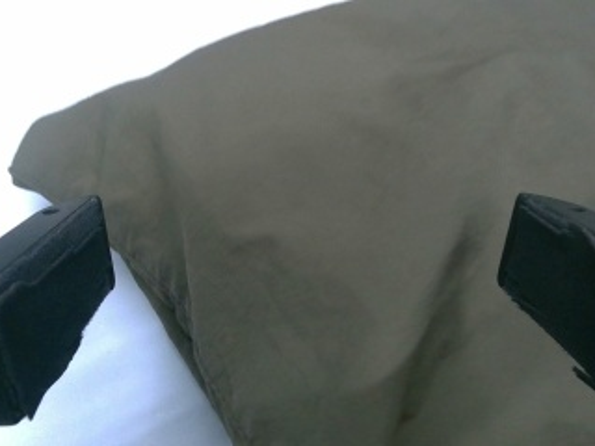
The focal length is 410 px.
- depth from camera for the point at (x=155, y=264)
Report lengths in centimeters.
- It's 10.5 centimeters away.
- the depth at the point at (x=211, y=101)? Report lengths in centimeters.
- About 11.2 centimeters.
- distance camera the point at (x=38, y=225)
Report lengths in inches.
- Around 2.8 inches.
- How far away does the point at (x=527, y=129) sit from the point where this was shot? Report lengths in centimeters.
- I'd say 13.4 centimeters.
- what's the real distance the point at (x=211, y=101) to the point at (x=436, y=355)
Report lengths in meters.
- Just about 0.092 meters.
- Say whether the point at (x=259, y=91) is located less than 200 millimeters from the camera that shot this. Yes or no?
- Yes
